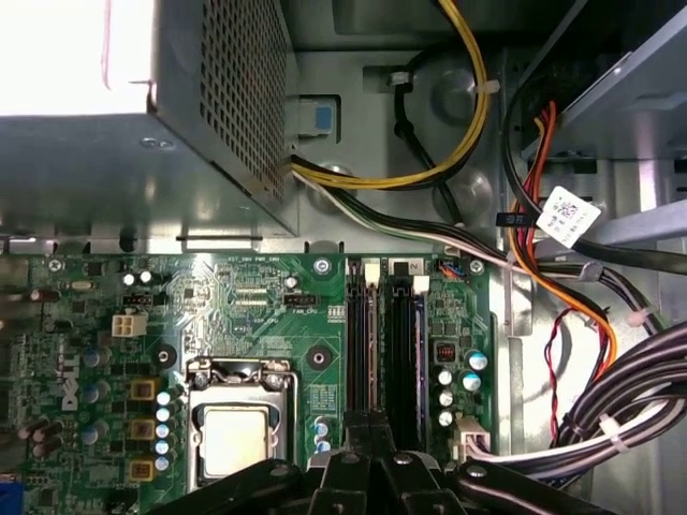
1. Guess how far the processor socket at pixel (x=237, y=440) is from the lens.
~193 mm.
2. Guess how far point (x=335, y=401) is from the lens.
~198 mm.
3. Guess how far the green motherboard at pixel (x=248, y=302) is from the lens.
~204 mm.
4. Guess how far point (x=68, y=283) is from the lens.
~209 mm.
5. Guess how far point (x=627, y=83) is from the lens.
~132 mm.
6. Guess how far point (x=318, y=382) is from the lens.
~199 mm.
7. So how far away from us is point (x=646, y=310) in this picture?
~155 mm.
